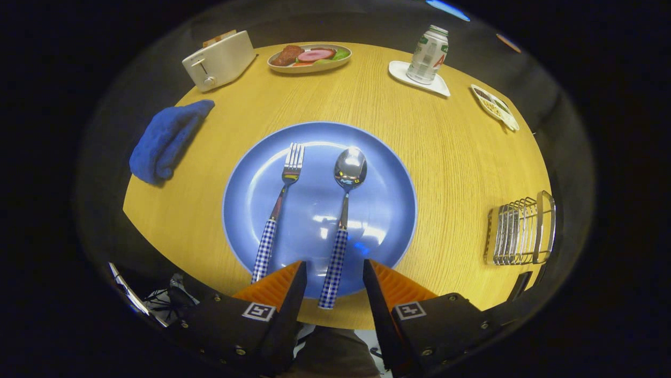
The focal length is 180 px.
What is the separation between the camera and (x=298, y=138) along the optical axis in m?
0.206

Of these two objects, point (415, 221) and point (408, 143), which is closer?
point (415, 221)

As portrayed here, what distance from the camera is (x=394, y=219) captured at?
17.6cm

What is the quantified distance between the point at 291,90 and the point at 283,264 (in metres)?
0.325

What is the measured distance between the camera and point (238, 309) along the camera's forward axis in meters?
0.058

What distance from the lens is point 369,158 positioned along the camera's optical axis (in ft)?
0.671

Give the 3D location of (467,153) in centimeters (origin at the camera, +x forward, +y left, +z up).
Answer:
(22.3, -21.6, 7.0)

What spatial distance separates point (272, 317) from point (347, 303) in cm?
13.5

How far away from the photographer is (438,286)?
6.46 inches

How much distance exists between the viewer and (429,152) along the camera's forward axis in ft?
0.734

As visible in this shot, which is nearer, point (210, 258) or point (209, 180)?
point (210, 258)

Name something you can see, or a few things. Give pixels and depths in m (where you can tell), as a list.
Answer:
- round wooden table (419, 156): 0.222 m
- wire cutlery holder (520, 228)
- fork (279, 204): 0.181 m
- blue plate (386, 177): 0.195 m

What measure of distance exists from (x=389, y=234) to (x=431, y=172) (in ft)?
0.385

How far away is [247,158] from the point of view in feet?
0.599

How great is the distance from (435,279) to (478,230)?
10.3cm

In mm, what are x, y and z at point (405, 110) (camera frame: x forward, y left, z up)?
(251, -116, 152)

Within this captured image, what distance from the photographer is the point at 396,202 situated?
0.597 feet

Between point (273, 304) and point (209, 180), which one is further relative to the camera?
point (209, 180)
